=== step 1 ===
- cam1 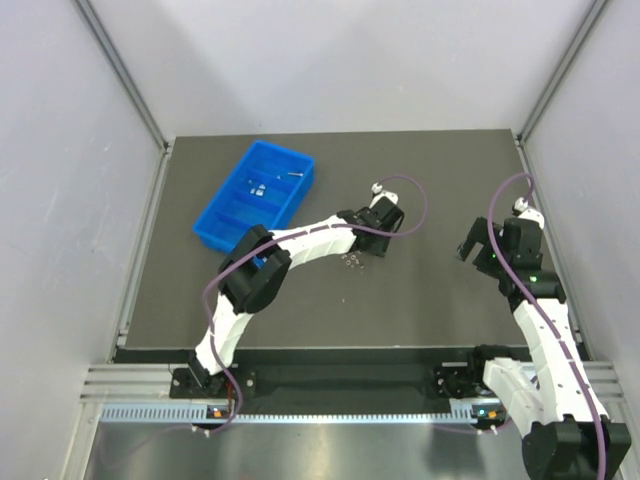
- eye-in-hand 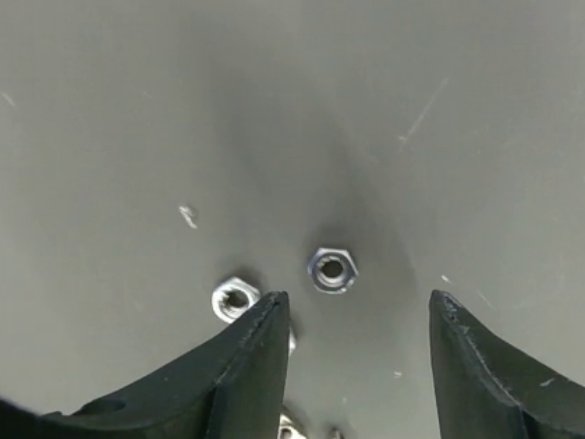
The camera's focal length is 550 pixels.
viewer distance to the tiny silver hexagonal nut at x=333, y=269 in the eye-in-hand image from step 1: 6 in
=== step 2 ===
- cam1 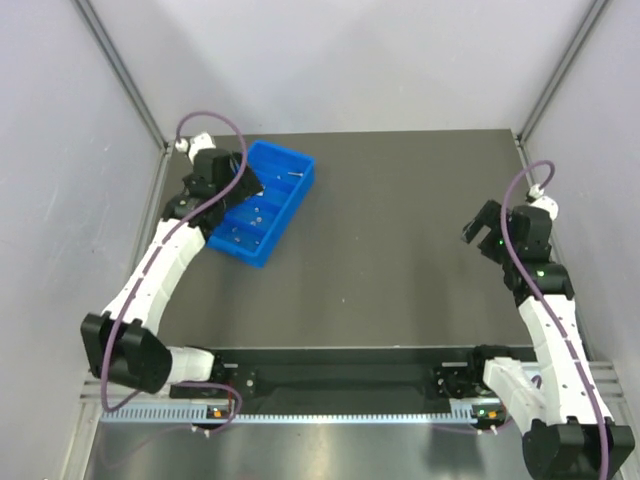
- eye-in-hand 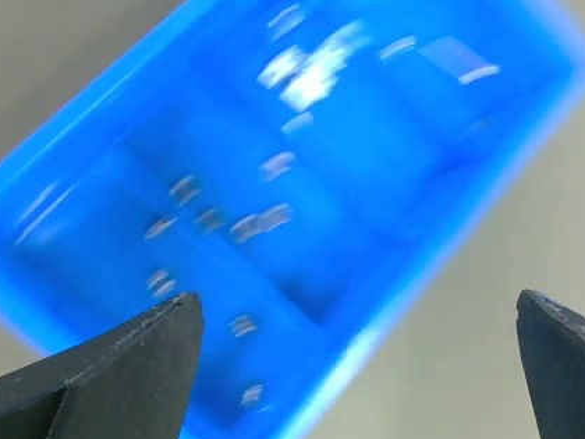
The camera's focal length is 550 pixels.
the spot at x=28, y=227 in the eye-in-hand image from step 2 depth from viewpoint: 13 in
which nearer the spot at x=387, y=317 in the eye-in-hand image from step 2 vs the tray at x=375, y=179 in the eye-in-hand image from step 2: the spot at x=387, y=317 in the eye-in-hand image from step 2
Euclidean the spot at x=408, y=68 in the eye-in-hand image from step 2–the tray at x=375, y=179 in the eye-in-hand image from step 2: 4 in
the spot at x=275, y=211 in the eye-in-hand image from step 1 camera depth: 6 in
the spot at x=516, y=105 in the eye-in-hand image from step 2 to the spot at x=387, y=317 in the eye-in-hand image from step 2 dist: 8 in
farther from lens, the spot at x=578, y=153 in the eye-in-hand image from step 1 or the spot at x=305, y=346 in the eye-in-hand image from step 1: the spot at x=305, y=346 in the eye-in-hand image from step 1
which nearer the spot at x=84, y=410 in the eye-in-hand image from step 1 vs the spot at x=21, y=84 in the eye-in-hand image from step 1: the spot at x=84, y=410 in the eye-in-hand image from step 1
